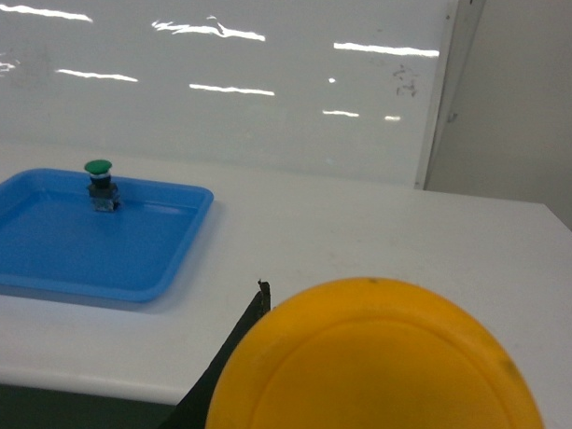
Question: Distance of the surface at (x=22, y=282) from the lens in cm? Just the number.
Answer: 42.0

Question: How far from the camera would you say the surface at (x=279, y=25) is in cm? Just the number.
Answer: 71.3

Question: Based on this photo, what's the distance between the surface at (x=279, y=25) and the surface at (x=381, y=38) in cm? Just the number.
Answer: 19.3

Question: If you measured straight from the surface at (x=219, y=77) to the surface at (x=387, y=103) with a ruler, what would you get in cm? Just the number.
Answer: 33.4

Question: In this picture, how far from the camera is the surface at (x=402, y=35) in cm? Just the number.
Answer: 70.5

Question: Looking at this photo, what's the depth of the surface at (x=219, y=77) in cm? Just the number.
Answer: 74.5

